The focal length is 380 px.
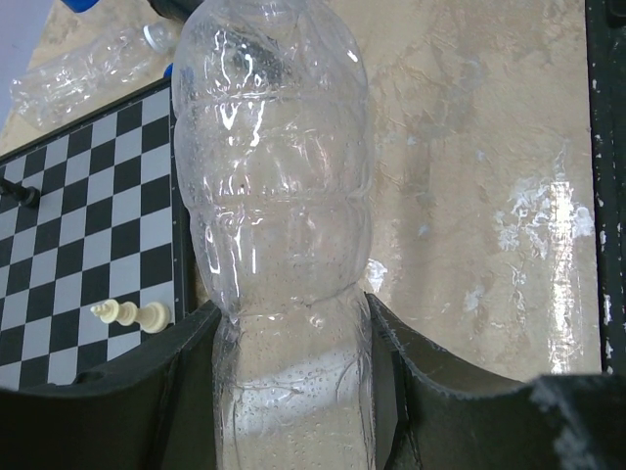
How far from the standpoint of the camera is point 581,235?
24.4cm

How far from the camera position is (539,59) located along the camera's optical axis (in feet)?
0.947

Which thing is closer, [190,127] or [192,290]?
[190,127]

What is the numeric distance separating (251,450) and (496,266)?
21.7 centimetres

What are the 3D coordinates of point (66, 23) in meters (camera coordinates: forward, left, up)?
(0.562, 0.377, 0.318)

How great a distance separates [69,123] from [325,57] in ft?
1.528

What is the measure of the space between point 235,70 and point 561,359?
24.5 centimetres

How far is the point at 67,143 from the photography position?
436 mm

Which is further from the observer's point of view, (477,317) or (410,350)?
(477,317)

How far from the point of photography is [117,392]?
63 millimetres

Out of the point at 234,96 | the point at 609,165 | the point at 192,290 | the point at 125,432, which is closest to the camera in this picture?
the point at 125,432

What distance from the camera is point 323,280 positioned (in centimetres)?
9.3

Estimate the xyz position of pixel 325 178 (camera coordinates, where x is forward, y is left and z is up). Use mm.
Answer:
(91, -1, 14)

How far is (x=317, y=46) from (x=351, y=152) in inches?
1.04

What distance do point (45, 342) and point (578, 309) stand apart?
17.27 inches

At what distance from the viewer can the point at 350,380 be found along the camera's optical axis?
0.319ft

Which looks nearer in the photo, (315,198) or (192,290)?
(315,198)

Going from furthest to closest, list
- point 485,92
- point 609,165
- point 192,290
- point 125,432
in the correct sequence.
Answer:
point 192,290 > point 485,92 > point 609,165 > point 125,432

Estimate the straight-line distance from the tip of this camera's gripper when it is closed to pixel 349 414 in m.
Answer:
0.058

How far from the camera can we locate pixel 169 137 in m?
0.377

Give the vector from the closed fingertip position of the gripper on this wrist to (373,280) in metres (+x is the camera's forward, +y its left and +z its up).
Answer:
(0.136, -0.048, -0.007)

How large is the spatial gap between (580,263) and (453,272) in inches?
3.04

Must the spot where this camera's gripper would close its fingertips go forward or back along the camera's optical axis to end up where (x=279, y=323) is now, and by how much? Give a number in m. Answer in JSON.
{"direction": "back", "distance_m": 0.057}

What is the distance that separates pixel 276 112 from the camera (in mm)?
88

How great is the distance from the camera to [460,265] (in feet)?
0.870

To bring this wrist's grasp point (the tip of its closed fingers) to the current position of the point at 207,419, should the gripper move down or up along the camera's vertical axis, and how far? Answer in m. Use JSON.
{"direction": "down", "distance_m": 0.028}

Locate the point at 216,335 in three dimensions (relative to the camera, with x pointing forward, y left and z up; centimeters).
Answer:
(11.8, 3.2, -3.0)
